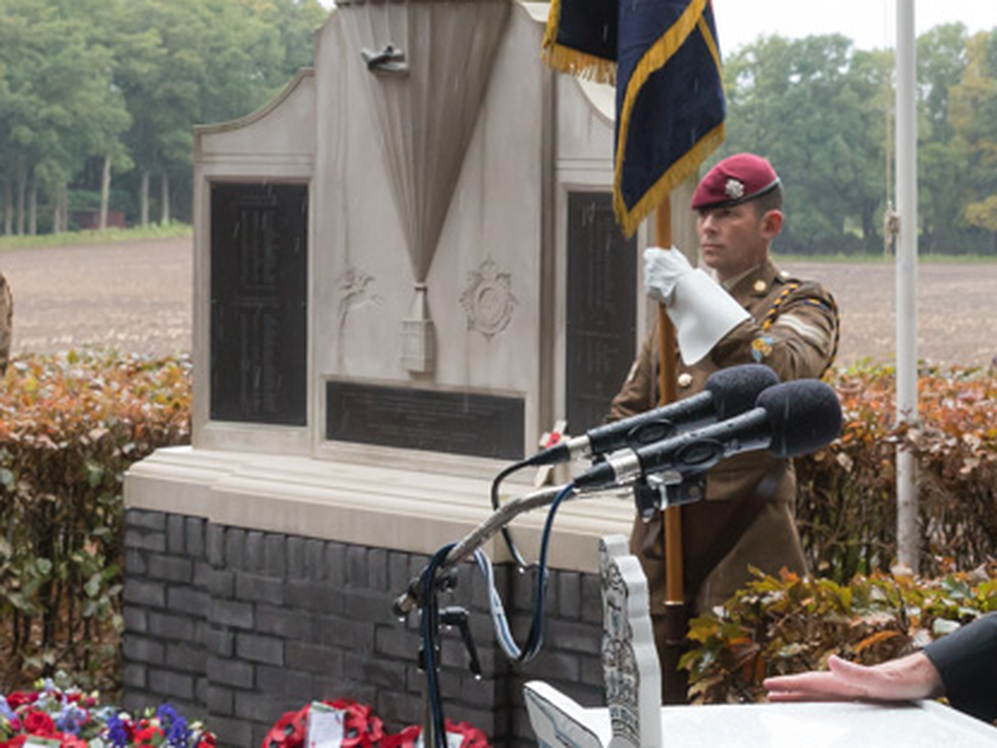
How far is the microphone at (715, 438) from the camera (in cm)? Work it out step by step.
Edges: (574, 479), (842, 422)
Physical span parallel to the image plane: about 30.8 cm
Apparent span = sqrt((842 - 574)^2 + (479 - 422)^2) = 274 px
Focal length: about 2060 px
Distance from the camera = focal length * physical span / apparent span = 2060 * 30.8 / 274 = 231.6 cm
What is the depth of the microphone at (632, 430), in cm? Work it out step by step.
Edges: (508, 473), (770, 369)
Physical span parallel to the image plane: about 33.0 cm
Apparent span = sqrt((770 - 508)^2 + (473 - 369)^2) = 282 px
Distance from the camera = focal length * physical span / apparent span = 2060 * 33.0 / 282 = 241.1 cm
